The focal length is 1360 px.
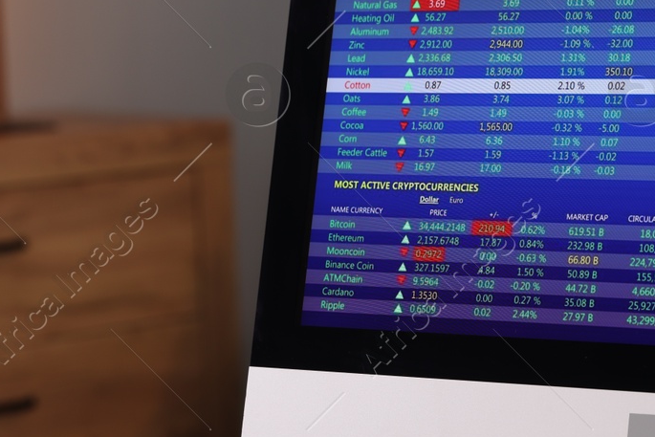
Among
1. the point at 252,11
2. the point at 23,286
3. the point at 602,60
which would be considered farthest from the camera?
the point at 252,11

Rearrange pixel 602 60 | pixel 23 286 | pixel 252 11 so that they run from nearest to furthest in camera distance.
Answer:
1. pixel 602 60
2. pixel 23 286
3. pixel 252 11

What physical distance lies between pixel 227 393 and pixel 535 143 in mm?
2356

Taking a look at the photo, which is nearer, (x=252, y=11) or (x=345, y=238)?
(x=345, y=238)

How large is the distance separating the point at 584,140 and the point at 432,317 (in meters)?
0.17

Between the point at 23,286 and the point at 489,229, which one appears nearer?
the point at 489,229

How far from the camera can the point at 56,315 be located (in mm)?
2908

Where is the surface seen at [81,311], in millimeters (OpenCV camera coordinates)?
(-523, 200, 2955)

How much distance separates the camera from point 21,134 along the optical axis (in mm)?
2925

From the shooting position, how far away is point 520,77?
997mm

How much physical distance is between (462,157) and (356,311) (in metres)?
0.14

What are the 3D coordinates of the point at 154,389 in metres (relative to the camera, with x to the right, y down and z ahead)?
(-0.39, 0.39, 3.12)

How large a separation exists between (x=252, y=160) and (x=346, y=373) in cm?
270

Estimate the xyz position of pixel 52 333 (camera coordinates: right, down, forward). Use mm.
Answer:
(-574, 242, 2897)

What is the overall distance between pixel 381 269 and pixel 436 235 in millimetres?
52

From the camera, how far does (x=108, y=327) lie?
3010mm

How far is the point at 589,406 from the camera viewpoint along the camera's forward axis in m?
0.94

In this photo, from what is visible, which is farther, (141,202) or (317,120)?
(141,202)

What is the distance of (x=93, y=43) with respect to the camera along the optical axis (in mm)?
3503

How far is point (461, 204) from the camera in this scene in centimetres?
100

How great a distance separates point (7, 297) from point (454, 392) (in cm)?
199

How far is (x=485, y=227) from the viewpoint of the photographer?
0.99m

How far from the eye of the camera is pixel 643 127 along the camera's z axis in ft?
3.11
